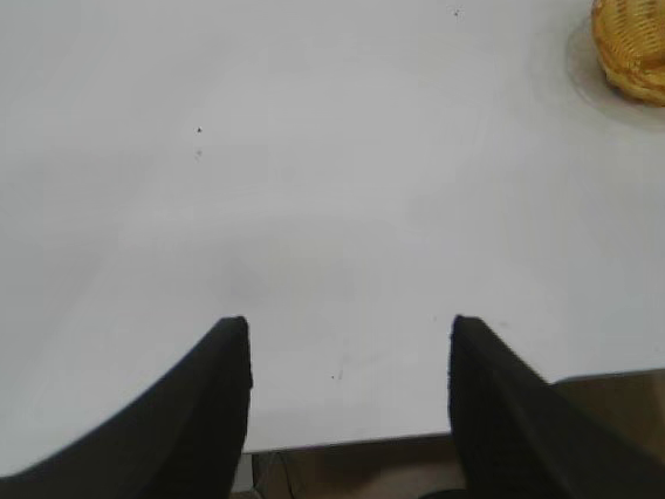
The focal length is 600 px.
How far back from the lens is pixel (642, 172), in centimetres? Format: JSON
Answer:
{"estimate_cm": 42.0}
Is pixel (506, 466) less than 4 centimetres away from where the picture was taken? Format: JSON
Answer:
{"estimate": false}
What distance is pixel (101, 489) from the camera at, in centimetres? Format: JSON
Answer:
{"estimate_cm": 6.8}
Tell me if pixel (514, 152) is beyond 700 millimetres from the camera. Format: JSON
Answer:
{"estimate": false}
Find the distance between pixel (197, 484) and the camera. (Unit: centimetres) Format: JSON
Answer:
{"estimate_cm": 8.8}
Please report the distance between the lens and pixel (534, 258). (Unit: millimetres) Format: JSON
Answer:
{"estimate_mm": 401}
